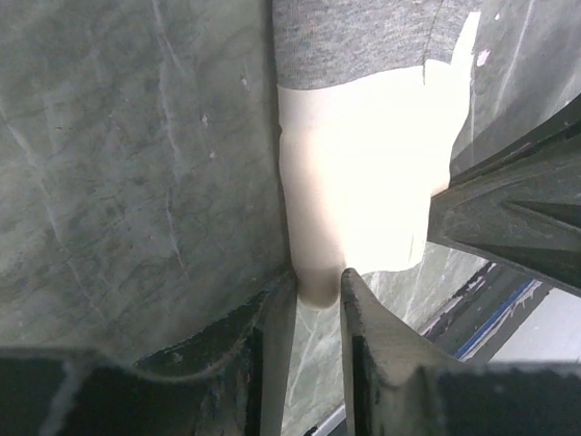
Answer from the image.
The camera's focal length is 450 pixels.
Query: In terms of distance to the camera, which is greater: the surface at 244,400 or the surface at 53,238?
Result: surface at 53,238
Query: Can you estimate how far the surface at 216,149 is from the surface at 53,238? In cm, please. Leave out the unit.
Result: 4.1
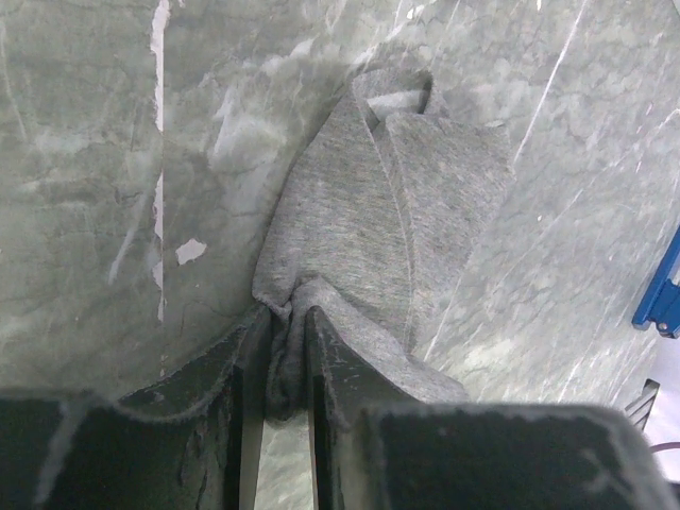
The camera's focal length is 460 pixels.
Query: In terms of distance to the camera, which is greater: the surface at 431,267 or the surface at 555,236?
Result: surface at 555,236
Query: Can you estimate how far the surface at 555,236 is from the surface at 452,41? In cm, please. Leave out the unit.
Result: 15.4
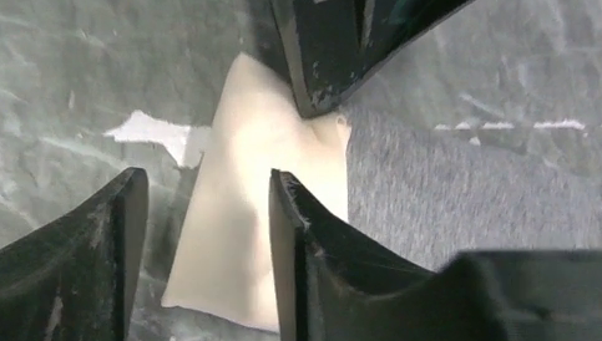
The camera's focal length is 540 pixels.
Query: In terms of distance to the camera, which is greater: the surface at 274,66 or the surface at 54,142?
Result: surface at 274,66
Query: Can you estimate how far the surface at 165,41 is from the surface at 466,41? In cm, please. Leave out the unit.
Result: 13.1
